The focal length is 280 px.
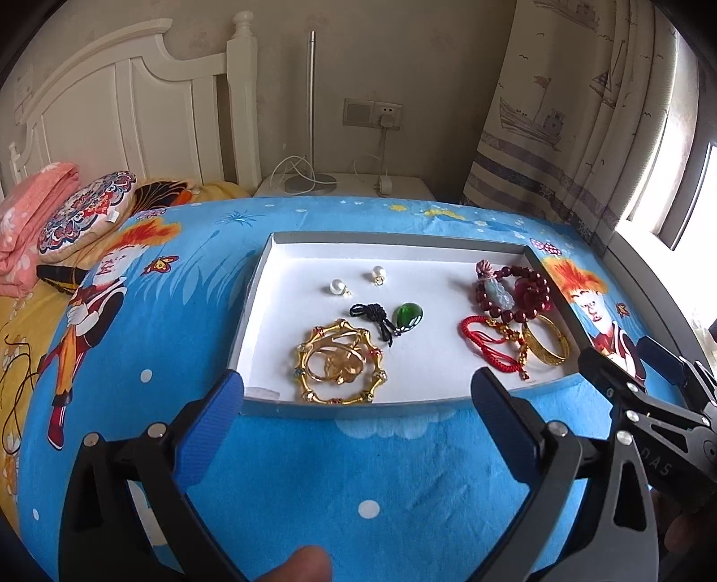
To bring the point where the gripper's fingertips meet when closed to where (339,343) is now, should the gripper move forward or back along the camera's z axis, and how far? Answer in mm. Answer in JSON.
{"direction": "forward", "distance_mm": 77}

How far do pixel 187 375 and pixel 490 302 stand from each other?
0.884ft

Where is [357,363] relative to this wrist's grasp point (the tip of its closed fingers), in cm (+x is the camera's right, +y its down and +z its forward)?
(0.0, 1.3, 5.7)

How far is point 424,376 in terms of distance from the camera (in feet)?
0.64

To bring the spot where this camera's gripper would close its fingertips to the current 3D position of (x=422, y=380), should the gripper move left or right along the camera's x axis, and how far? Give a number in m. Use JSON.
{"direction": "right", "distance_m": 0.048}

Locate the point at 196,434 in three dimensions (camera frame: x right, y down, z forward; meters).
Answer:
(-0.050, 0.044, 0.068)

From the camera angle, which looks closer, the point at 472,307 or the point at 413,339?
the point at 413,339

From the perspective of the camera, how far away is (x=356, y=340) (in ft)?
0.68

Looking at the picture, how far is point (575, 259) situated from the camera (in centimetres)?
34.3

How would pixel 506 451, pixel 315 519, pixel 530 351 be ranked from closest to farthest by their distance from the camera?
pixel 506 451 < pixel 315 519 < pixel 530 351

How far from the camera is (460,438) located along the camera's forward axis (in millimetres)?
163

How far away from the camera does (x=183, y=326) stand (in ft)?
0.69

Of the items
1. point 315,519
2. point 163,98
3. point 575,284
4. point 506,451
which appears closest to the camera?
point 506,451

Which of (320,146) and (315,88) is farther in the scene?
(320,146)

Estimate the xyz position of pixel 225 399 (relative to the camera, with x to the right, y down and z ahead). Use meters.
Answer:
(-0.050, 0.039, 0.090)

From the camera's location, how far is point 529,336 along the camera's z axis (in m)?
0.20

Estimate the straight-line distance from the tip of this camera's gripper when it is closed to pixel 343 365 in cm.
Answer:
5.9

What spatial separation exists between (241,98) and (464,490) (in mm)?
903

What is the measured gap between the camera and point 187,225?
0.31 metres

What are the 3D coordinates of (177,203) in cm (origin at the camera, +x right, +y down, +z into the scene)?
(-50.9, -25.7, 63.2)

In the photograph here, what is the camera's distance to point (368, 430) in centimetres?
16.6

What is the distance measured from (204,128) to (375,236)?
2.522 ft

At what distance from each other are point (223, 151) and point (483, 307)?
2.845ft

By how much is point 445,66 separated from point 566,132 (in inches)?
16.55

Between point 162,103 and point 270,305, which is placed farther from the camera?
point 162,103

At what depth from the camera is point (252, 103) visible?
62.3 centimetres

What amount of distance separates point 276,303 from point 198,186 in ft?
2.46
